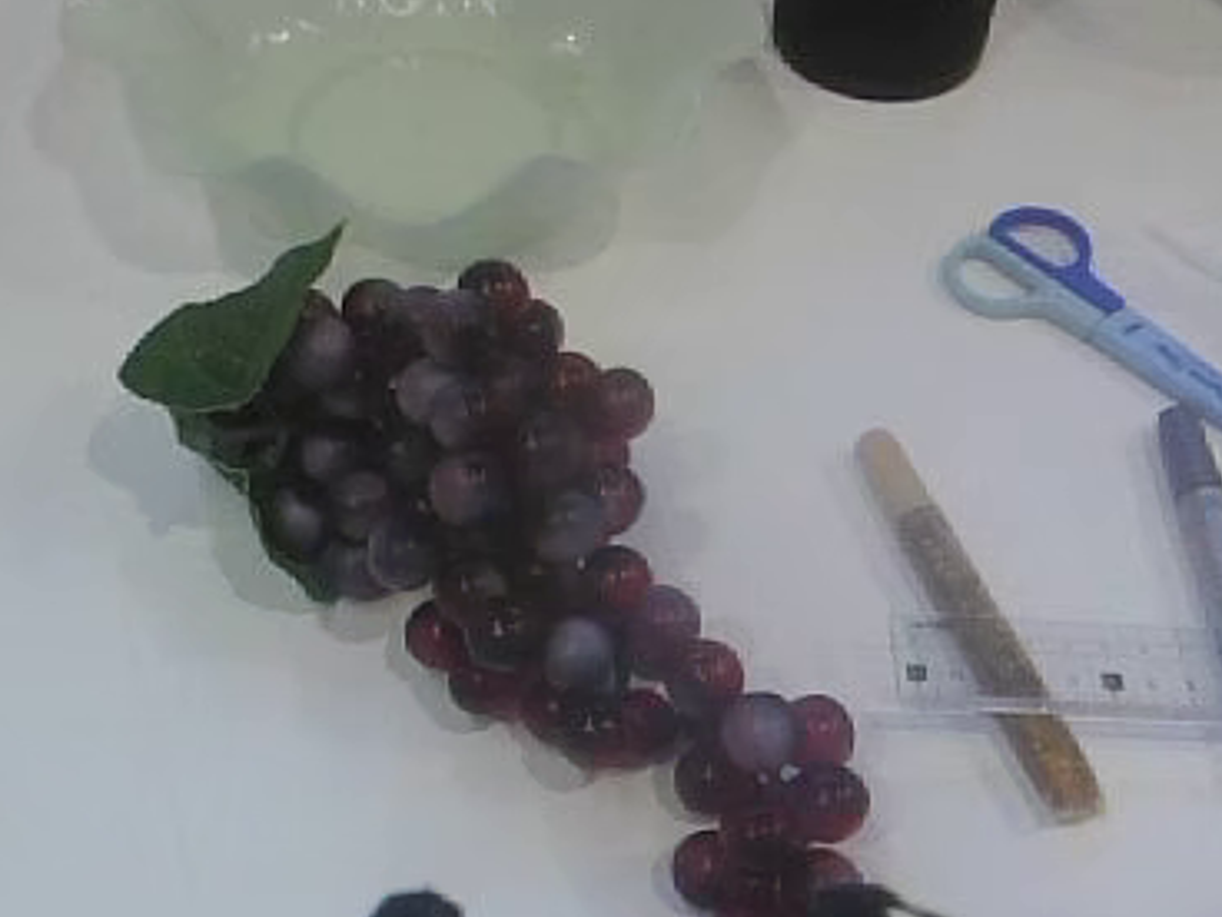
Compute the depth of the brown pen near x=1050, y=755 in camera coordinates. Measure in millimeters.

~411 millimetres

